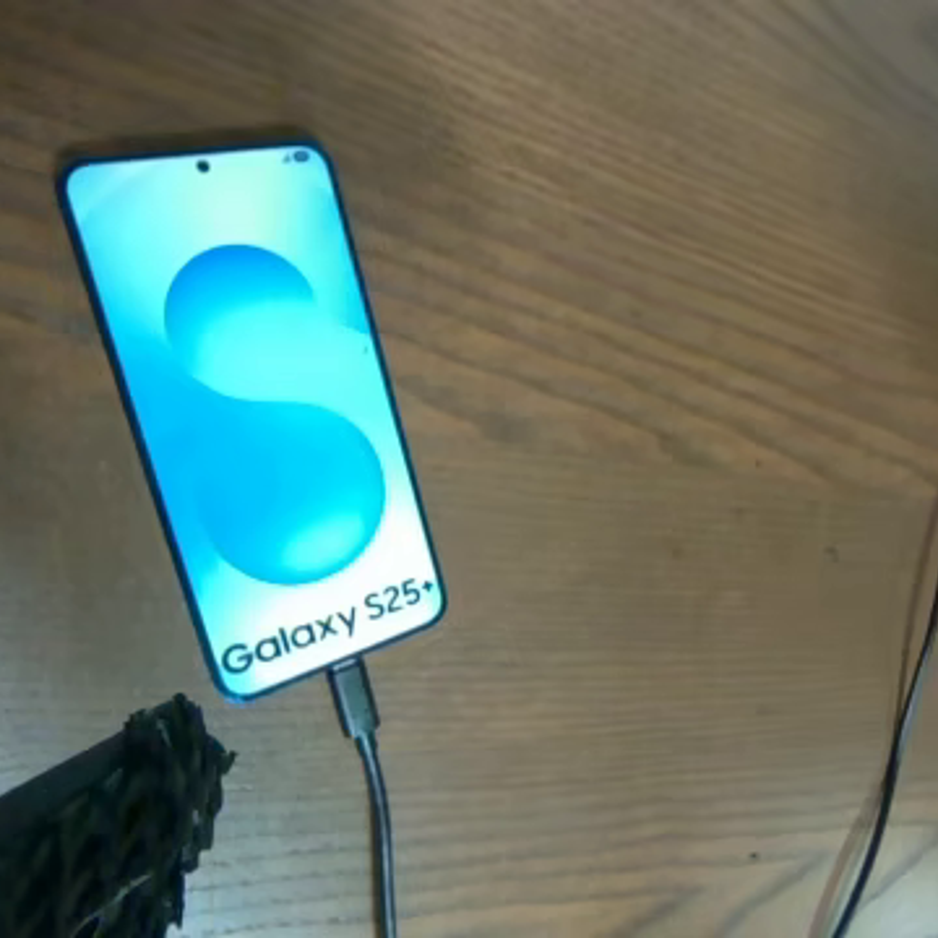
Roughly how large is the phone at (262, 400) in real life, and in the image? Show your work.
Real span ≈ 15.4 cm
Edges: (185, 150), (342, 658)
Apparent span = √((342 - 185)² + (658 - 150)²) = 532 px
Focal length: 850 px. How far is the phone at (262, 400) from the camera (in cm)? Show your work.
Depth = focal length × real span / apparent span = 850 × 15.4 / 532 = 24.6 cm
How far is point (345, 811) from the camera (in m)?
0.273
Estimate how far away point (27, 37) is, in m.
0.221
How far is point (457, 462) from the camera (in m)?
0.294
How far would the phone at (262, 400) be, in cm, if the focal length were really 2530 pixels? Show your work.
Depth = focal length × real span / apparent span = 2530 × 15.4 / 532 = 73.2 cm
